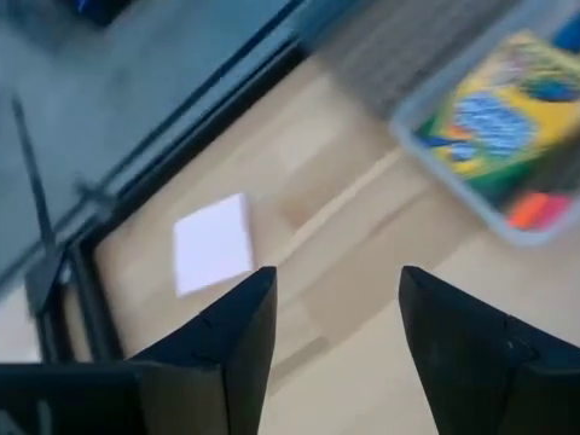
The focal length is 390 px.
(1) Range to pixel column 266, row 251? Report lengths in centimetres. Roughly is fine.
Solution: The camera is 33 cm from pixel column 266, row 251.
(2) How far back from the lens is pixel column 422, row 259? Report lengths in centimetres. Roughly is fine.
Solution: Depth: 27 cm.
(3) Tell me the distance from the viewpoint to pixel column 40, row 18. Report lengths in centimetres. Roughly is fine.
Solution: Around 266 cm.
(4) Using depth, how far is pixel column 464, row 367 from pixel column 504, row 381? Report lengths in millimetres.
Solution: I'd say 12 mm.
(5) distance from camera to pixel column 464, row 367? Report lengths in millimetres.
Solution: 71 mm.
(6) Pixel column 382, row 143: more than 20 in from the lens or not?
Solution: Nope
